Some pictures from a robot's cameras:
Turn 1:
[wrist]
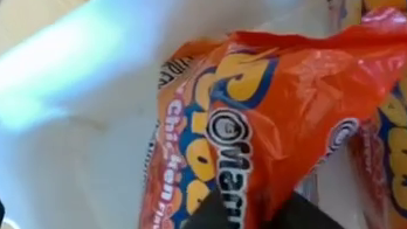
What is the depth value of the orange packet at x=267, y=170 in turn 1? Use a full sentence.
From the lens, the orange packet at x=267, y=170 in turn 1 is about 8.3 centimetres away.
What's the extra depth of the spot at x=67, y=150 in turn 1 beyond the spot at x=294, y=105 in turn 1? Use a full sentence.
The offset in depth of the spot at x=67, y=150 in turn 1 relative to the spot at x=294, y=105 in turn 1 is 11.2 centimetres.
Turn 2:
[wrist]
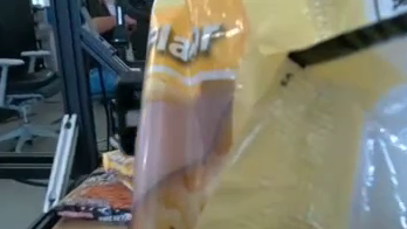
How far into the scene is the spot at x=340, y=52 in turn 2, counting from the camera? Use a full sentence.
In camera coordinates, the spot at x=340, y=52 in turn 2 has a depth of 6.4 centimetres.
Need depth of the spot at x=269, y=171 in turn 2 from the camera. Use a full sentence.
The distance between the lens and the spot at x=269, y=171 in turn 2 is 6.4 centimetres.
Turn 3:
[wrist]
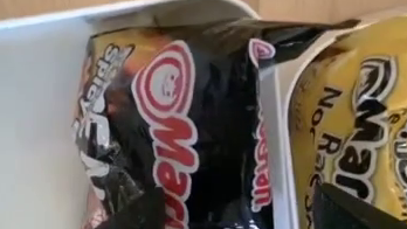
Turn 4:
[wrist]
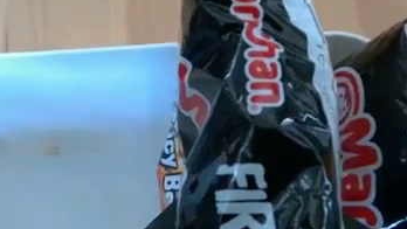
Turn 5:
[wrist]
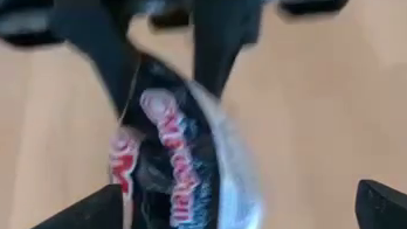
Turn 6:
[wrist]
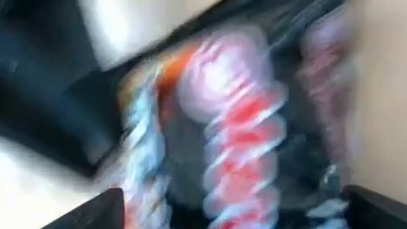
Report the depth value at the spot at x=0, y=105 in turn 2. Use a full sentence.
The camera sees the spot at x=0, y=105 in turn 2 at a depth of 352.4 centimetres.
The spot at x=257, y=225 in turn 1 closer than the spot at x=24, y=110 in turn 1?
yes
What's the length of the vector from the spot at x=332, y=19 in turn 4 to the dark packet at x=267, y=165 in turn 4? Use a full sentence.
The distance of the spot at x=332, y=19 in turn 4 from the dark packet at x=267, y=165 in turn 4 is about 19.7 centimetres.
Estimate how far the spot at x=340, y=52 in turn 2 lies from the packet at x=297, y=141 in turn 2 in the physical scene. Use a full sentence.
Measured point to point, the packet at x=297, y=141 in turn 2 and the spot at x=340, y=52 in turn 2 are 1.6 centimetres apart.
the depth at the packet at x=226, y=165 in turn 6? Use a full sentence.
The packet at x=226, y=165 in turn 6 appears at a camera distance of 10.3 centimetres.
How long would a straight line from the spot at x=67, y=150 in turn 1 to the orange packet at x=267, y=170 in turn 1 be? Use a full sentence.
Measured in 3D, the distance from the spot at x=67, y=150 in turn 1 to the orange packet at x=267, y=170 in turn 1 is 14.0 centimetres.
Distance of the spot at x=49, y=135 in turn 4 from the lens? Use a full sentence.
By my estimate, the spot at x=49, y=135 in turn 4 is 19.6 centimetres from the camera.
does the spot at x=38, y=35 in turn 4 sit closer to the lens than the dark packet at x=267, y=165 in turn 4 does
no
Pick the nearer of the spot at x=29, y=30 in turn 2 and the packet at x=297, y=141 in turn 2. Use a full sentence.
Comparing the spot at x=29, y=30 in turn 2 and the packet at x=297, y=141 in turn 2, the smaller distance from the camera belongs to the packet at x=297, y=141 in turn 2.
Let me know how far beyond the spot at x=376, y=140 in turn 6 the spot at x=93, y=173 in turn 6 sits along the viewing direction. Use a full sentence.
The offset in depth of the spot at x=93, y=173 in turn 6 relative to the spot at x=376, y=140 in turn 6 is 7.1 centimetres.
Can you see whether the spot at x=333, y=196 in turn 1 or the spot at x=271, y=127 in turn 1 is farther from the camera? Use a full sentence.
Comparing the spot at x=271, y=127 in turn 1 and the spot at x=333, y=196 in turn 1, the more distant object is the spot at x=333, y=196 in turn 1.
